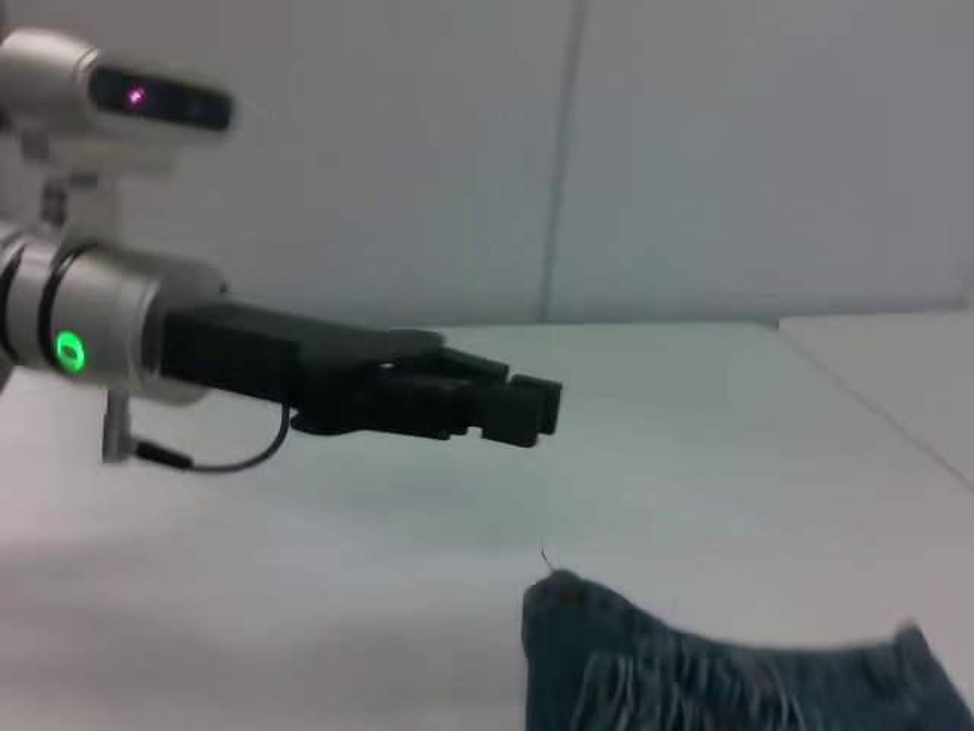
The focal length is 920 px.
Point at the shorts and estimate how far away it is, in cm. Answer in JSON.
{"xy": [731, 676], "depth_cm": 36.2}
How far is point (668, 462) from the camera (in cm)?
54.5
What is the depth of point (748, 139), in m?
0.728
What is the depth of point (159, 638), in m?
0.398
